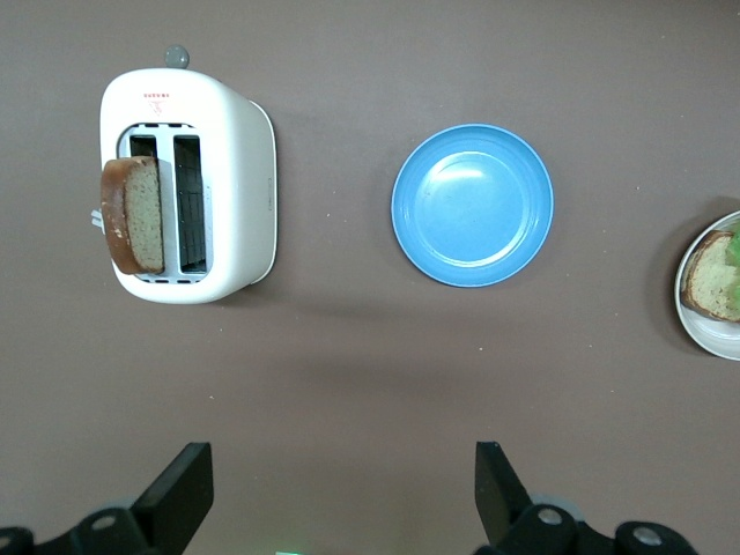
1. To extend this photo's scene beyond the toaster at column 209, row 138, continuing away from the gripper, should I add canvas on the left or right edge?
left
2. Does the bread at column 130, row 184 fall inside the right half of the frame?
no
